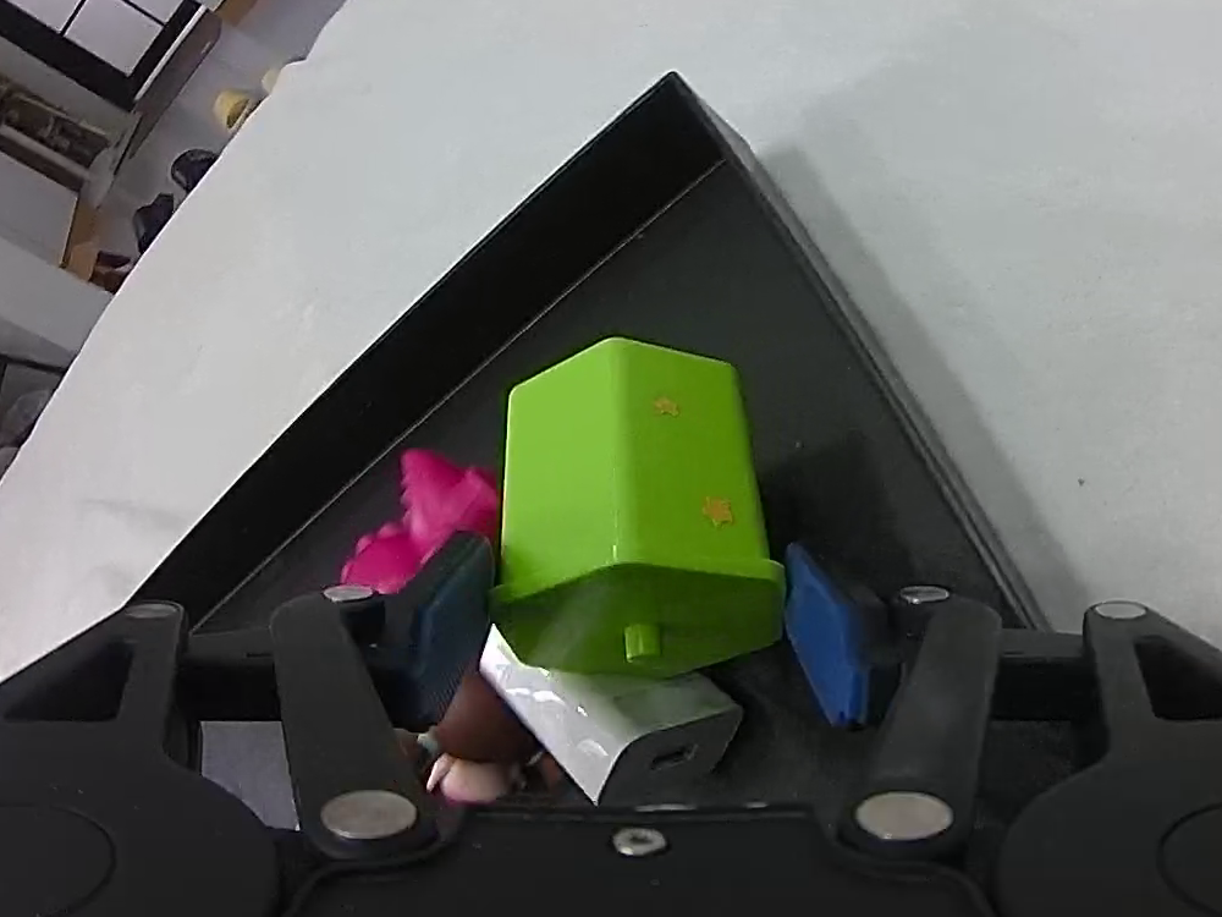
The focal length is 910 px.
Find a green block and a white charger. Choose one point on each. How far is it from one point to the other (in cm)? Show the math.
Green block: pixel (627, 495), depth ~ 12.8 cm
White charger: pixel (627, 732), depth ~ 14.2 cm
Gap in the image plane ~ 4.3 cm
Depth gap = 14.2 - 12.8 = 1.4 cm
Total distance = sqrt(gap in the image plane**2 + depth gap**2) = sqrt(4.3**2 + 1.4**2) = 4.5 cm
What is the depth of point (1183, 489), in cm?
14.4
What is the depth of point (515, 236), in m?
0.254
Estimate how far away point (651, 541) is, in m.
0.124
